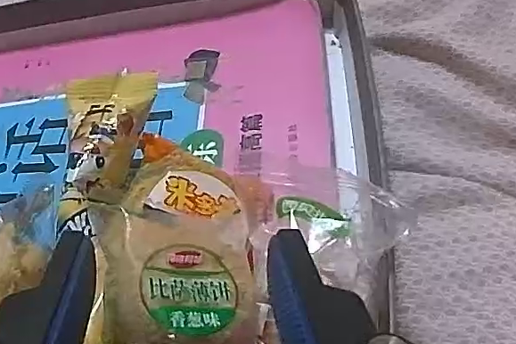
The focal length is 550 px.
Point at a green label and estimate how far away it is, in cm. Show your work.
Position in the image: (189, 290)
Edge pixels: (141, 290), (238, 290)
Size in the image = 238 - 141 = 97 px
True size ≈ 2.4 cm
Distance = focal length · true size / size in the image = 550 · 2.4 / 97 = 13.6 cm
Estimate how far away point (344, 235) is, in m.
0.143
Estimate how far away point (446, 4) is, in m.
0.232
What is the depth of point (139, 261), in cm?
13.5
